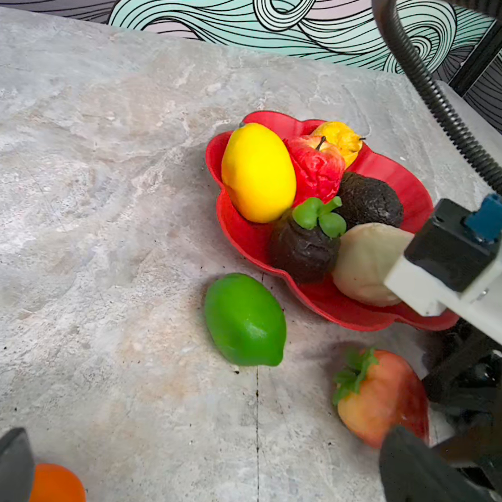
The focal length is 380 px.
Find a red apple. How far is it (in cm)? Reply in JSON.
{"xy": [315, 163], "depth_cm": 35.2}
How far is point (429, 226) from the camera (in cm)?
18.1
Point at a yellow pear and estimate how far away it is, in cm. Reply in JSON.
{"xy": [338, 138], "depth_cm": 39.2}
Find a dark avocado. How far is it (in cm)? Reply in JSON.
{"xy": [371, 199], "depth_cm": 36.6}
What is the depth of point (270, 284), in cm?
33.4
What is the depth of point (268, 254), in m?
0.336
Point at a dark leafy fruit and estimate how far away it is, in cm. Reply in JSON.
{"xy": [302, 250], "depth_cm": 30.5}
